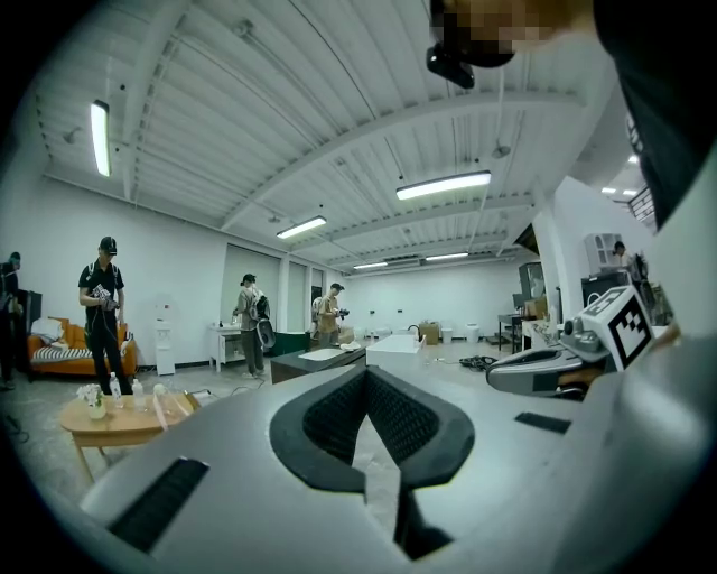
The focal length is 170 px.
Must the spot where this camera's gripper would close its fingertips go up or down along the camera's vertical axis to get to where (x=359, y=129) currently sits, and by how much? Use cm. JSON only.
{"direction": "up", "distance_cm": 156.6}

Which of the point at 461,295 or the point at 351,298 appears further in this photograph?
the point at 351,298

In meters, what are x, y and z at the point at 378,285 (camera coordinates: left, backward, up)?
(-0.538, -5.831, -0.009)

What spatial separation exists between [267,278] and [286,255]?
881 millimetres

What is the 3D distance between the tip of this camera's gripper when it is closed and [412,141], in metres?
2.199

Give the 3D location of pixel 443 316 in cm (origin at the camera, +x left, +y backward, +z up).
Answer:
(-257.1, -507.7, -101.4)

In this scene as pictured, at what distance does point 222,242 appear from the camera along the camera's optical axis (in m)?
2.903

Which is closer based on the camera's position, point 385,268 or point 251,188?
point 251,188

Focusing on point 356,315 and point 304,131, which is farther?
point 356,315

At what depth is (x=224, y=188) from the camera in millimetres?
1936

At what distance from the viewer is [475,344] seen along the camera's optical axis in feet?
13.423

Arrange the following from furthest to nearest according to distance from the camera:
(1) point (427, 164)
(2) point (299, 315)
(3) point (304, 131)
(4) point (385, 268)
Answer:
(4) point (385, 268) > (2) point (299, 315) > (1) point (427, 164) > (3) point (304, 131)

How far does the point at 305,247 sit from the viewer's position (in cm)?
415.9

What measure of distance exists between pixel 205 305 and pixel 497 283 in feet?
24.542

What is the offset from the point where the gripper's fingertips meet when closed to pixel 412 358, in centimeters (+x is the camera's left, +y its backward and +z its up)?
(-63.8, -192.5, -88.9)

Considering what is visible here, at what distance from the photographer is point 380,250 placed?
16.513 ft

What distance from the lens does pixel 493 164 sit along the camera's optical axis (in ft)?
5.182

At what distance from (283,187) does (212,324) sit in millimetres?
2823

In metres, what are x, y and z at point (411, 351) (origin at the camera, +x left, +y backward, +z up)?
(-0.652, -2.119, -0.883)

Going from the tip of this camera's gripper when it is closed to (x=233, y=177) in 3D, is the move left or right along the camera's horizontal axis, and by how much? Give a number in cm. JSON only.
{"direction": "left", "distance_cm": 178.7}

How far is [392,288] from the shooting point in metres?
5.645

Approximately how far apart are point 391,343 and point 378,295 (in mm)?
3199

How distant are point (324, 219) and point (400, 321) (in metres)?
4.164

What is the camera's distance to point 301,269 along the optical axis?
202.42 inches

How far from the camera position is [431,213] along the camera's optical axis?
9.105 ft

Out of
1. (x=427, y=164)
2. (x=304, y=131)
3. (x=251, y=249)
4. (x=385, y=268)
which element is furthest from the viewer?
(x=385, y=268)

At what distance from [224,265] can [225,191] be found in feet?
5.473
